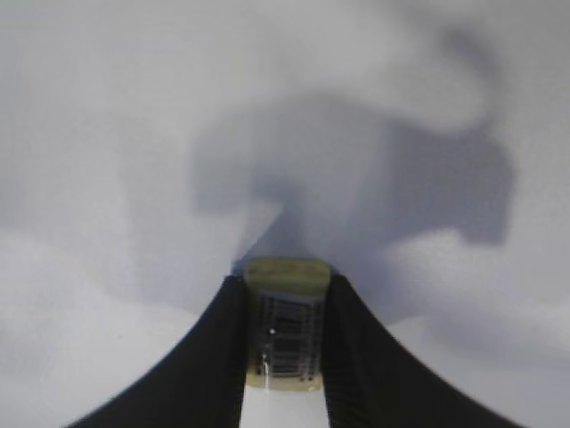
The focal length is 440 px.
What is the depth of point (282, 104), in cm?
10.1
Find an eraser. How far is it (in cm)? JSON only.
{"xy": [285, 331], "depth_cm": 10.8}
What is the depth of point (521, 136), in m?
0.098
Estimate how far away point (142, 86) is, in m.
0.102
